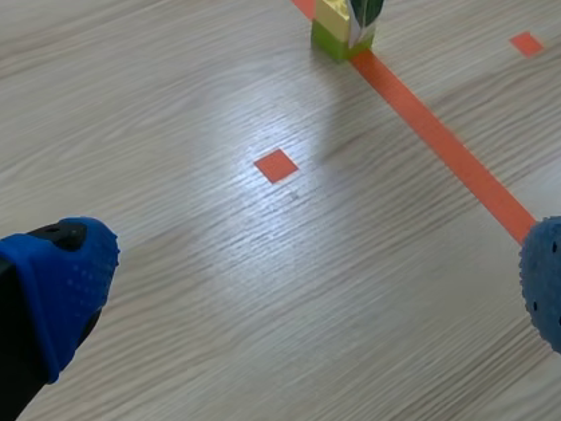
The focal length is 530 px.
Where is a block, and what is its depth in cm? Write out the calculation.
Position in the image: (334, 47)
Edges: (312, 37), (365, 50)
Size in pixels = sqrt((365 - 312)^2 + (50 - 37)^2) = 55 px
Physical size: about 3.9 cm
Distance from the camera = focal length * physical size / size in pixels = 530 * 3.9 / 55 = 37.6 cm
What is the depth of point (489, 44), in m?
0.38
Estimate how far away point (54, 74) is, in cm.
35.5
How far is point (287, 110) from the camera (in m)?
0.34
